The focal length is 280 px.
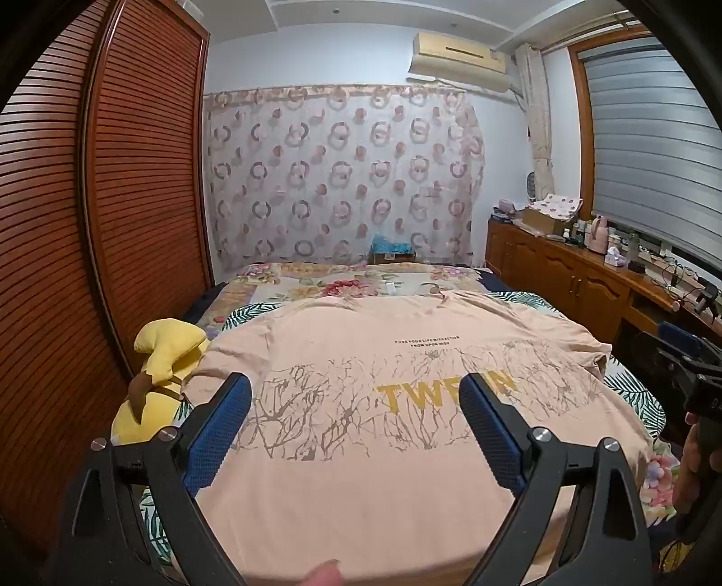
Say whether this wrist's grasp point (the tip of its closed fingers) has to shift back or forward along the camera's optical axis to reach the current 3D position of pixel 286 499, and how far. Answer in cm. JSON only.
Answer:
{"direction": "forward", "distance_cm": 5.9}

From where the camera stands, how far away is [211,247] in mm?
2135

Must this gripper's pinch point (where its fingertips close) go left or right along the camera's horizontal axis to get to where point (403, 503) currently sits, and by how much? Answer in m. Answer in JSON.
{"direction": "right", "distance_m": 0.041}

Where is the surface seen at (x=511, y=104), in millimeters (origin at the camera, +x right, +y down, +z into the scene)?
(1400, -1779, 1707)

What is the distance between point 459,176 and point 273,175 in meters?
1.486

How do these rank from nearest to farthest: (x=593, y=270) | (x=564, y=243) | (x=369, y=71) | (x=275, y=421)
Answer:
(x=275, y=421) < (x=593, y=270) < (x=564, y=243) < (x=369, y=71)

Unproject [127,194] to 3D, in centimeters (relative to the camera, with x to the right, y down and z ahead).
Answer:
(-72.3, -35.0, 61.5)

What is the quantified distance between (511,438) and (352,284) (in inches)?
50.66

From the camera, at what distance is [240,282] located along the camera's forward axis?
4.183 ft

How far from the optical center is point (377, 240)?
2182mm

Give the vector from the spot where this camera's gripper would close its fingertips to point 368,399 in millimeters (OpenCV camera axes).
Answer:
(16, 75, 178)

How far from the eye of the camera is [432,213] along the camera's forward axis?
6.958ft

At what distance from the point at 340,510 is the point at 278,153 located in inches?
87.62

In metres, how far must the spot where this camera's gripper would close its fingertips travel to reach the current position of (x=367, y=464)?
0.150

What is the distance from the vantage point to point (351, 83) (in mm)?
1660

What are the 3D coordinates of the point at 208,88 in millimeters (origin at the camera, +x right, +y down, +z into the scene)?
(-1216, -1795, 1549)

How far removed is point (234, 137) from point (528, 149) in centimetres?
252.7

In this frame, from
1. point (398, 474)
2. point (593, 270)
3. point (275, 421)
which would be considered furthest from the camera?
point (593, 270)

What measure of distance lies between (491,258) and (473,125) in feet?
3.823

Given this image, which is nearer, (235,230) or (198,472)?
(198,472)

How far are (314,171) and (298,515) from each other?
2159 millimetres

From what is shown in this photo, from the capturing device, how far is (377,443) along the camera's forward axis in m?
0.251

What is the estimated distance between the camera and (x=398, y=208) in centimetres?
210.9

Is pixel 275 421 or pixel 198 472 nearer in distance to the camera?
pixel 198 472

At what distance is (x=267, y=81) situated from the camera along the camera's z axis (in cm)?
160.4

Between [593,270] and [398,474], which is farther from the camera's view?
[593,270]

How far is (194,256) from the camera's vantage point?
1.119m
